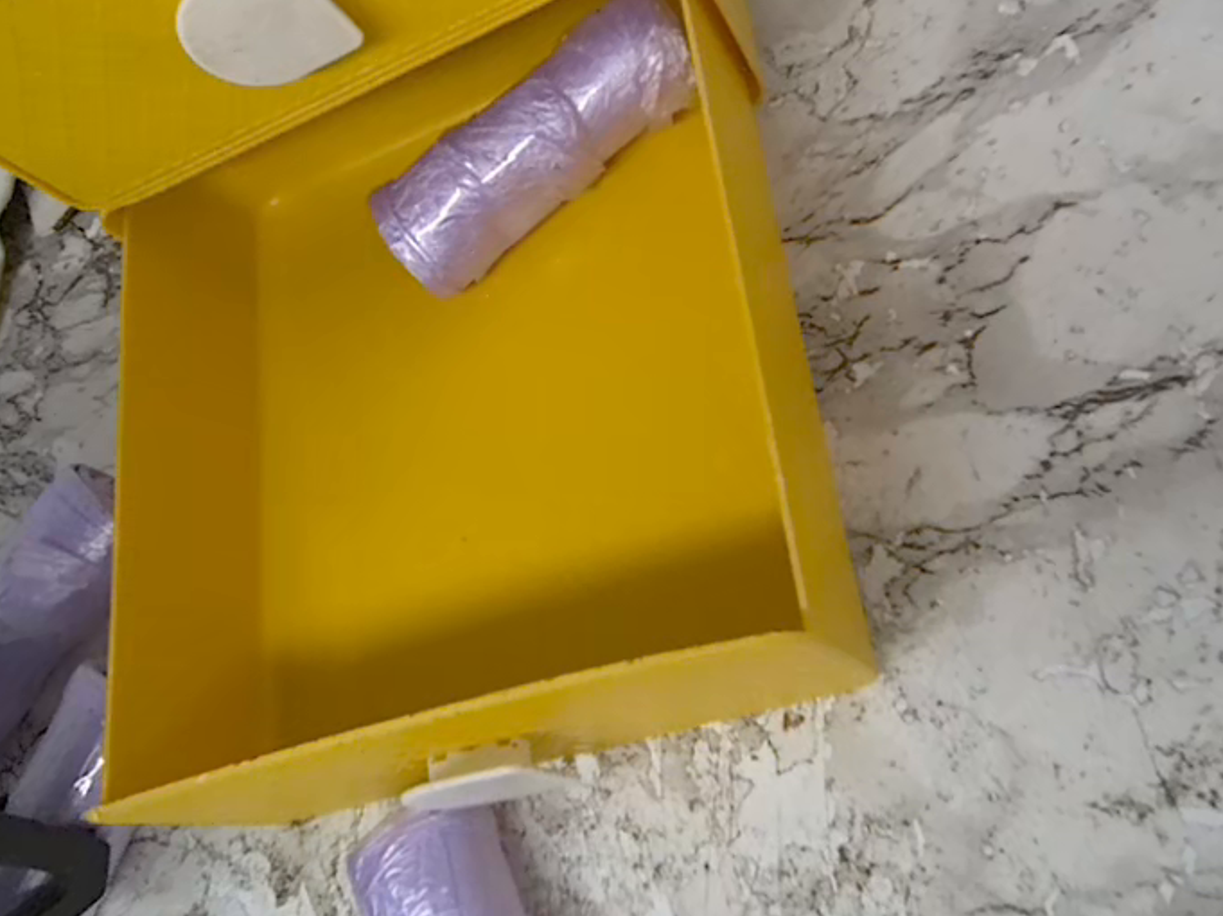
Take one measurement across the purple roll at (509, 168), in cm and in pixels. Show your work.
Real size ~ 10.0 cm
Endpoints: (397, 260), (682, 26)
Apparent size = sqrt((682 - 397)**2 + (260 - 26)**2) = 369 px
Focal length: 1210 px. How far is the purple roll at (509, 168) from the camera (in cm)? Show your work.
Depth = focal length * real size / apparent size = 1210 * 10.0 / 369 = 32.8 cm
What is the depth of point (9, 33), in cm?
28.2
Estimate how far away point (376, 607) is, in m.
0.346
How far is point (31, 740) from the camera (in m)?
0.371
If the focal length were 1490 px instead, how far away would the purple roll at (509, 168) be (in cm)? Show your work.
Depth = focal length * real size / apparent size = 1490 * 10.0 / 369 = 40.4 cm
